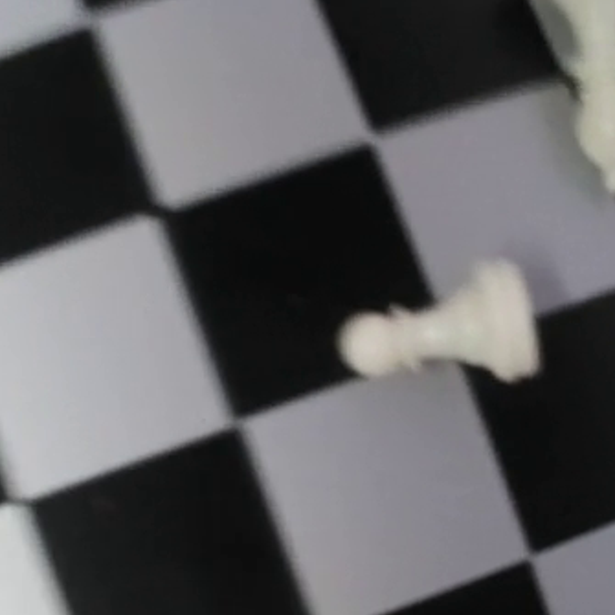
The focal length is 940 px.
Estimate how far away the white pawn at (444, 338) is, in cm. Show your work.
Real size ≈ 2.5 cm
Opposite edges: (350, 368), (533, 311)
Size in pixels = √((533 - 350)² + (368 - 311)²) = 192 px
Depth = focal length × real size / size in pixels = 940 × 2.5 / 192 = 12.2 cm
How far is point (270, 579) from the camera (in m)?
0.128
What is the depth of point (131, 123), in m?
0.131
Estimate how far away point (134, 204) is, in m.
0.130
